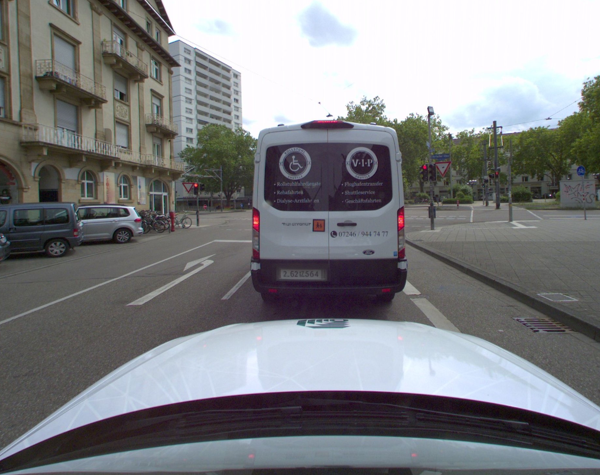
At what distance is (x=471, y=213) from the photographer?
23.6 m

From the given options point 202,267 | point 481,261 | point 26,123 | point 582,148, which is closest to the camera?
point 481,261

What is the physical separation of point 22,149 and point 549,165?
94.1 meters

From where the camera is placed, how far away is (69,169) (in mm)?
18812

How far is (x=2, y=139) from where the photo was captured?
14947 millimetres

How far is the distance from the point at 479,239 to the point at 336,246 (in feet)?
26.2

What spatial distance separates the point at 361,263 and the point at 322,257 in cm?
49

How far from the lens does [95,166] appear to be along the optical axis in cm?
2081

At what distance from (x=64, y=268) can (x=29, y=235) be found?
2407 millimetres

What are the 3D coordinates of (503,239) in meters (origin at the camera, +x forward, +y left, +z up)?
(9.38, -6.26, -0.06)

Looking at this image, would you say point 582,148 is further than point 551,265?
Yes

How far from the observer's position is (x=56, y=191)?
18388mm

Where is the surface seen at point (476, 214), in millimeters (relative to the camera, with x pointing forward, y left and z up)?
(22647, -13176, 1722)

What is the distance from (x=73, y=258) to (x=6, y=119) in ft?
32.5

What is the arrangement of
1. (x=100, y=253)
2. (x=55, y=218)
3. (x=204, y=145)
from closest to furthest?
1. (x=55, y=218)
2. (x=100, y=253)
3. (x=204, y=145)

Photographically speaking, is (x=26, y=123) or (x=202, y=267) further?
(x=26, y=123)

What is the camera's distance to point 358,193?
3.85 metres

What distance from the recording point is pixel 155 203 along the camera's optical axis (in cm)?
3160

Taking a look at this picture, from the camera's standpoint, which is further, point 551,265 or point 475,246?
point 475,246

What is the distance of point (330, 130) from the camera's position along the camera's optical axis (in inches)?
152

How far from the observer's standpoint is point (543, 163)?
211 ft

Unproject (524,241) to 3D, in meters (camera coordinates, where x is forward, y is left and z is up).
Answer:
(8.81, -6.50, -0.11)

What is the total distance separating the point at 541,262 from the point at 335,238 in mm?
5051
